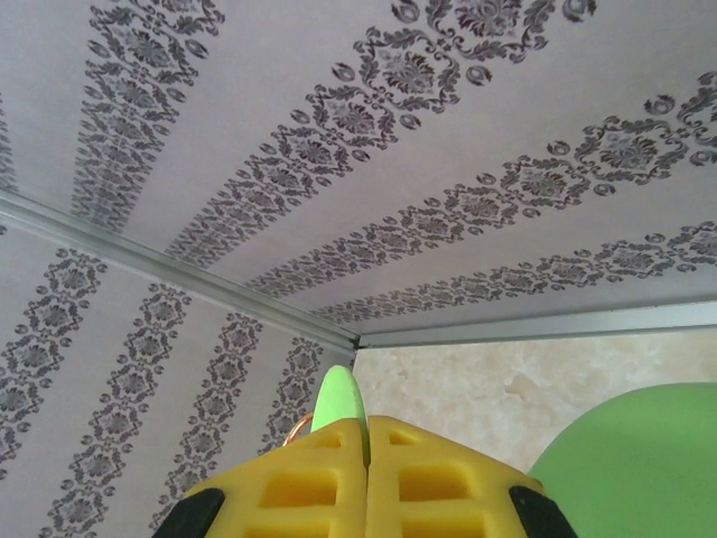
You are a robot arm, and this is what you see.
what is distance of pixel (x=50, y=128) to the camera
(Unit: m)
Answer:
~0.425m
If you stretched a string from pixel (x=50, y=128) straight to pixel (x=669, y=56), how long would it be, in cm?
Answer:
~50.0cm
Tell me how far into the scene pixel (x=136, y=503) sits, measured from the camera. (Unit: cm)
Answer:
~64.8cm
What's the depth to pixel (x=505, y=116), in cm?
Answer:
~27.3cm
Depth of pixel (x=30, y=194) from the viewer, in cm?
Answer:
~59.9cm
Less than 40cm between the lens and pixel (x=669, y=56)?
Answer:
Yes
